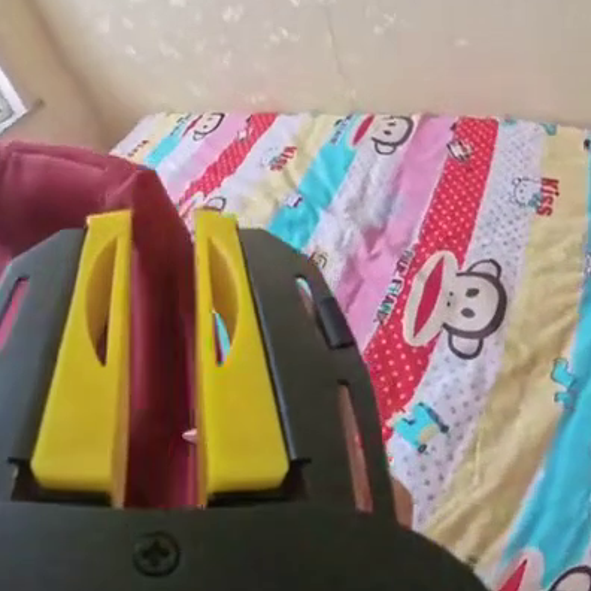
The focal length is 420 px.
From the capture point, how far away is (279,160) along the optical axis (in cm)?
106.8

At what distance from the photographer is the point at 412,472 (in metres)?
0.55

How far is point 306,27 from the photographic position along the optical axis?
0.96 meters

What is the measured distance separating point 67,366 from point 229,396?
30 millimetres

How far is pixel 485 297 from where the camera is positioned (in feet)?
2.23

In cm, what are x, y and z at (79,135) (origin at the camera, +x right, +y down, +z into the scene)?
(-95.7, -72.9, 161.9)

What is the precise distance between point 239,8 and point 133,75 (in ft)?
2.03

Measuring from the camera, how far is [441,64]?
0.89 m

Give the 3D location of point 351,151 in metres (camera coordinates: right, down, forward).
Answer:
(0.150, -0.344, 1.007)

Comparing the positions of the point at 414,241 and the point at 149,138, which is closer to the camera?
the point at 414,241

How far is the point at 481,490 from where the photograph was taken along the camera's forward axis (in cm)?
50.9

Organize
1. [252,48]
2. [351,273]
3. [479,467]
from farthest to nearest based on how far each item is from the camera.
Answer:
[252,48]
[351,273]
[479,467]

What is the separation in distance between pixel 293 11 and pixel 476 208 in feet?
2.19

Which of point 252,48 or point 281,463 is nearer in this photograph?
point 281,463

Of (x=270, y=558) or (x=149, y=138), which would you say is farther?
(x=149, y=138)

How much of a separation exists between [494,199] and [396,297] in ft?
0.96

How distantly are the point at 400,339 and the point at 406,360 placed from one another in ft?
0.13

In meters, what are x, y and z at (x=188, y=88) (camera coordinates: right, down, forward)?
(-0.346, -0.725, 1.317)

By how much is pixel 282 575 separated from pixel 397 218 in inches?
33.16

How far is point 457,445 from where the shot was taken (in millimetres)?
555

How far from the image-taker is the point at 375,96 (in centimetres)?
104.2

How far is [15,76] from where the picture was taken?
4.289 feet

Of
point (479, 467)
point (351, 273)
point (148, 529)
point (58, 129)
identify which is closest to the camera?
point (148, 529)
